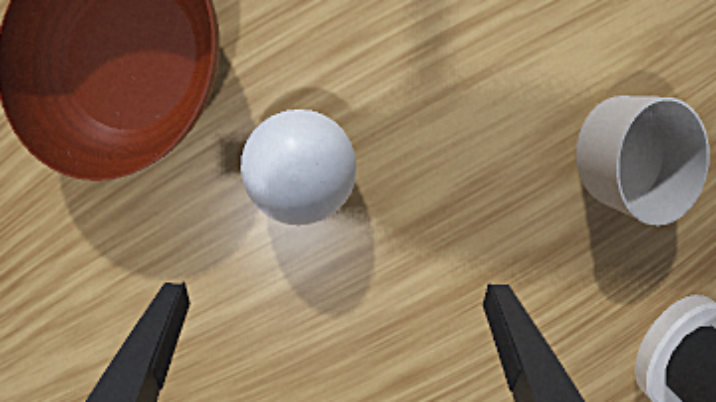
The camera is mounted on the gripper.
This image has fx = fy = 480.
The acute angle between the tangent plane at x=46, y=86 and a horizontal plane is 51°.
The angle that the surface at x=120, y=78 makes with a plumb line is 90°.
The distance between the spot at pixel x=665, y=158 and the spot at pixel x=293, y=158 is 236 mm.
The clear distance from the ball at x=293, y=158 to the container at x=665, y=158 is 134 mm.
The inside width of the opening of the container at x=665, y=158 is 67 mm.
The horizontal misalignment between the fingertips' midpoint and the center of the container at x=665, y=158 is 183 mm.
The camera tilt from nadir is 13°.
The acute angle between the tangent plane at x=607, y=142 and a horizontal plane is 90°.
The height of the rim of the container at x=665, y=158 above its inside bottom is 43 mm.
